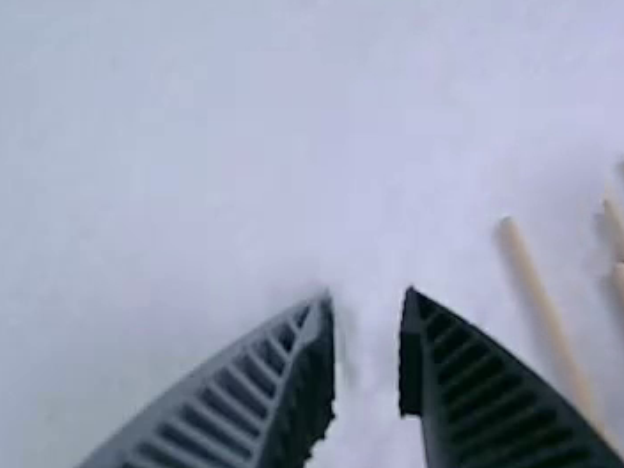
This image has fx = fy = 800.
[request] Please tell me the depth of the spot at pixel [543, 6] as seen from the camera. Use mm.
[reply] I'd estimate 324 mm.
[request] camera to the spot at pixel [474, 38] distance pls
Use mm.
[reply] Approximately 317 mm.
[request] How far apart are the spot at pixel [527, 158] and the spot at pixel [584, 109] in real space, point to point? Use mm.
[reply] About 33 mm.
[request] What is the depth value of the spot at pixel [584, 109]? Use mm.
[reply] The depth is 283 mm.
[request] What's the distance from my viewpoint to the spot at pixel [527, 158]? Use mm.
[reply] 272 mm, roughly.
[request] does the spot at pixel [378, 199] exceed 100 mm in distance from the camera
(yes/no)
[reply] yes
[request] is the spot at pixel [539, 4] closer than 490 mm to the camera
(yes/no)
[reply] yes
